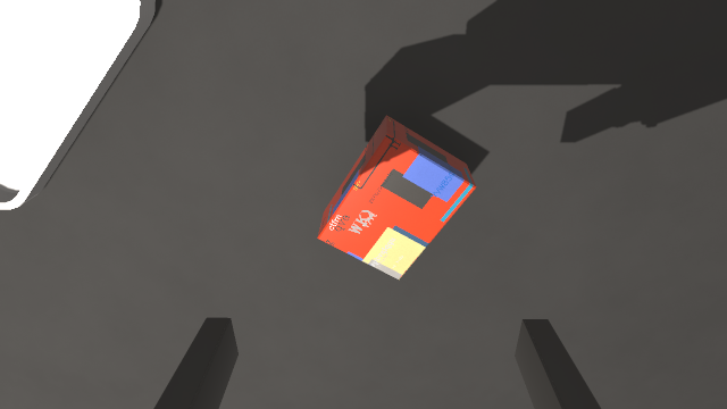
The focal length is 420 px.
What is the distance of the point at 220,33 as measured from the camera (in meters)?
0.206

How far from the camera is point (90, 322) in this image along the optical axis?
307 millimetres

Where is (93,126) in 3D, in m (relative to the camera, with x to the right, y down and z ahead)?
(-0.150, -0.043, 0.233)

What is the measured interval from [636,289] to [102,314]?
0.368 meters

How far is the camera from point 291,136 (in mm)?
231

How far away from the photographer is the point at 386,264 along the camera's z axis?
0.233m

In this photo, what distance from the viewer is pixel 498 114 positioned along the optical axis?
0.220 metres

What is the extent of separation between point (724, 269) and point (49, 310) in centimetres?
45.7

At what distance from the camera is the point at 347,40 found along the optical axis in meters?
0.205

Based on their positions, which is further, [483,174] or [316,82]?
[483,174]

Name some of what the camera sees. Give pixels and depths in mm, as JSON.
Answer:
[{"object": "box", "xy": [395, 199], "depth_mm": 213}]

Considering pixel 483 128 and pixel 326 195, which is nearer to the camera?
pixel 483 128

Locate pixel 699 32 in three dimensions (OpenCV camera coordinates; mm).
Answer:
(158, -81, 197)

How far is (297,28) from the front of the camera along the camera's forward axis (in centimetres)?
20.4

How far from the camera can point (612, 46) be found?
0.202 metres

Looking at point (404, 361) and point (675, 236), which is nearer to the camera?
point (675, 236)
